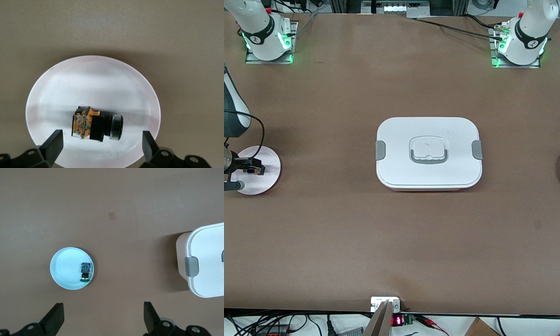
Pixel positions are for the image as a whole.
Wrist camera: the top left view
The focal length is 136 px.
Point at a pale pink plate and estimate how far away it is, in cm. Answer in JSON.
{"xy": [93, 80], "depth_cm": 18.7}
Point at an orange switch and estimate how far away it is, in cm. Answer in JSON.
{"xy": [96, 123], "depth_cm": 17.7}
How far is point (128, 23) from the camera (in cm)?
17.0
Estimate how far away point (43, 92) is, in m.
0.183
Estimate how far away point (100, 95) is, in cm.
19.4
